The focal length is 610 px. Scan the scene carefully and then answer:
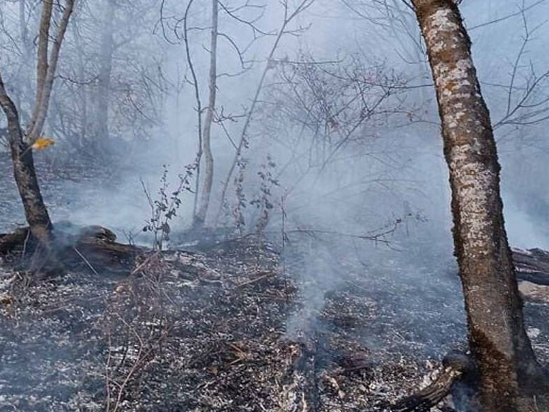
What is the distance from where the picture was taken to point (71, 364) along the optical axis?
3082 mm

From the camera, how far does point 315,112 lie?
7.04 meters

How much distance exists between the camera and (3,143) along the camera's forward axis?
7.09 m

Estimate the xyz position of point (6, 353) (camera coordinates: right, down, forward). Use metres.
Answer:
(-1.38, 0.75, 3.12)

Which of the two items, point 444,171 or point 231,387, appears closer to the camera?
point 231,387

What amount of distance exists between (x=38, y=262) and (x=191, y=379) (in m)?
1.56

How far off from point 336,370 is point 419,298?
1.61m

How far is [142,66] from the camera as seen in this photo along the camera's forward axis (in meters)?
9.69

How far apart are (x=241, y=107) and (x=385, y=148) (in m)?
2.14

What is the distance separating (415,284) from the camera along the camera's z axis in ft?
16.6

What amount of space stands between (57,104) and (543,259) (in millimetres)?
7383

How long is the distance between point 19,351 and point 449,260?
13.8 ft

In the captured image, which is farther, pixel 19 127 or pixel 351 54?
pixel 351 54

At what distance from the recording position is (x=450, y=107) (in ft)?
9.13

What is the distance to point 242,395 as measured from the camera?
2916 mm

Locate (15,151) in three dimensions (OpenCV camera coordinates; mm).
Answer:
(-1684, -354, 3959)

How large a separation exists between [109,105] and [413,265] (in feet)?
20.1

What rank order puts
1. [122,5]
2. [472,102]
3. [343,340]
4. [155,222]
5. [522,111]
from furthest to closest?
1. [122,5]
2. [522,111]
3. [155,222]
4. [343,340]
5. [472,102]

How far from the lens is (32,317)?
3486 mm

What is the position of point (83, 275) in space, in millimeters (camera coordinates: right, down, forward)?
(-1284, 468, 4080)

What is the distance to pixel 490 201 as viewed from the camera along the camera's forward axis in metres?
2.70

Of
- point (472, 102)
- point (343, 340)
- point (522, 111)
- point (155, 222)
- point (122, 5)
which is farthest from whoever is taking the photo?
point (122, 5)

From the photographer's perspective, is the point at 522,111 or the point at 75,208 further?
the point at 522,111
